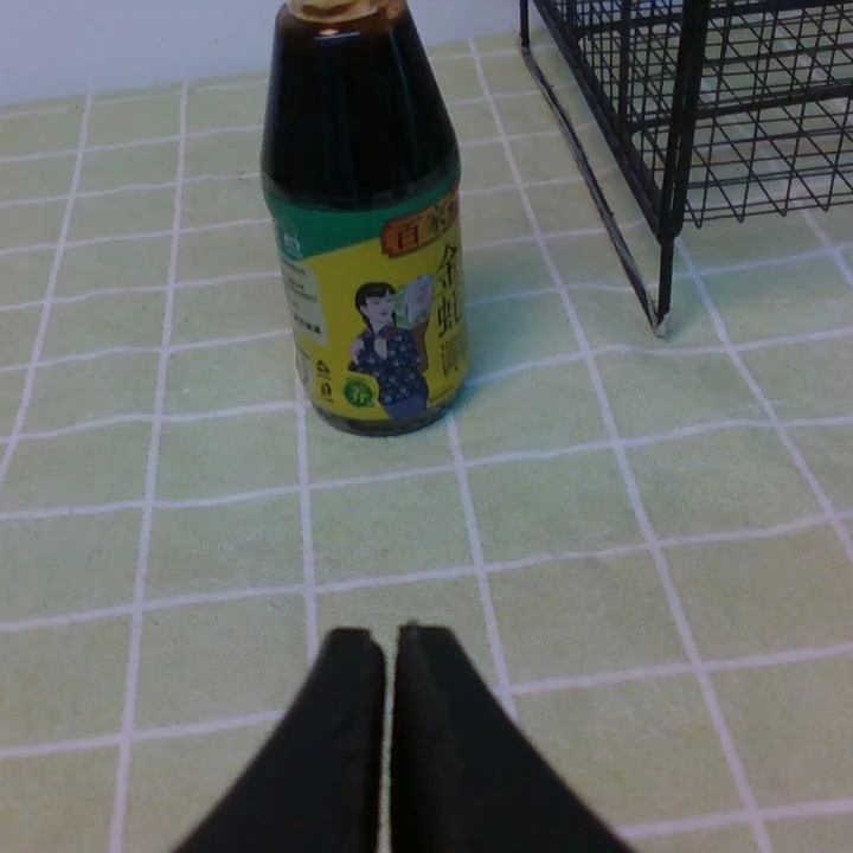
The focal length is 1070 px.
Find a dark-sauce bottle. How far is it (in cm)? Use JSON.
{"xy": [365, 225], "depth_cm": 28.3}
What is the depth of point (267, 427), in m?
0.345
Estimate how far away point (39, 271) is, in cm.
42.3
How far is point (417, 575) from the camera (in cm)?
29.6
